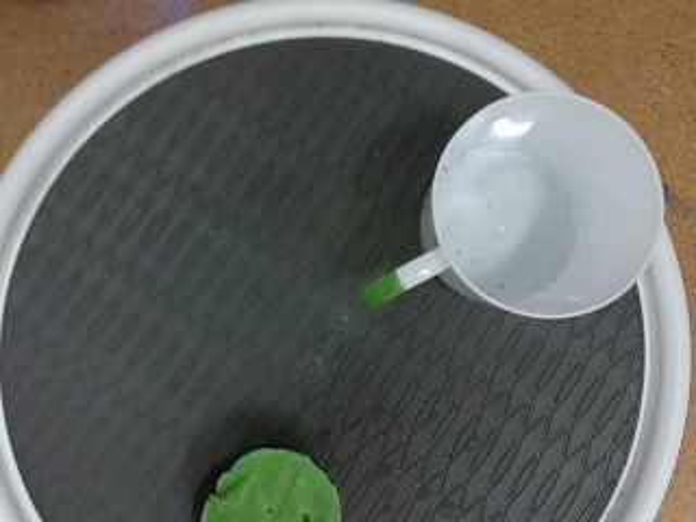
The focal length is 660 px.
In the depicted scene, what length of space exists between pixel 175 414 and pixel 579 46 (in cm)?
38.3

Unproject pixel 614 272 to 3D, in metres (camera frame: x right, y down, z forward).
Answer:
(0.087, 0.004, 0.227)

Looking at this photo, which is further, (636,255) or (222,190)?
(222,190)

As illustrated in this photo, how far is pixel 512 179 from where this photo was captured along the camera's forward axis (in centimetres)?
28.0

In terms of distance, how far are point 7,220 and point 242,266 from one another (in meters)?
0.097

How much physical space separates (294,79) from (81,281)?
0.125 metres

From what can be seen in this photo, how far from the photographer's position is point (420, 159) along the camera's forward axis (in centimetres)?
29.3

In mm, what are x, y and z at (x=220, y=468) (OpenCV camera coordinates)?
(-57, 87, 278)

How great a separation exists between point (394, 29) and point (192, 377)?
0.173 meters

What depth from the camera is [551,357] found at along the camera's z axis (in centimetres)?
28.9

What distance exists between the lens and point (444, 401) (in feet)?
0.937

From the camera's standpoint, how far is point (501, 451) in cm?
28.5

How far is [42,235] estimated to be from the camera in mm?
281

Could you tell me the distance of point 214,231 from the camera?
28.6 centimetres

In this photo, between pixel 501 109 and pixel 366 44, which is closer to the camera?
pixel 501 109

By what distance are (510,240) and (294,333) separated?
9.9 cm

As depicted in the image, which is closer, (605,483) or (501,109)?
(501,109)

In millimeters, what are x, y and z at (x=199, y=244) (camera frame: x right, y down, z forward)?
(-68, -7, 285)

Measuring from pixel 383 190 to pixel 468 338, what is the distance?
0.244 ft

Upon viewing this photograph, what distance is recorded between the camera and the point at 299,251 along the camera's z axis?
28.8cm

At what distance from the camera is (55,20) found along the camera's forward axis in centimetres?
47.0
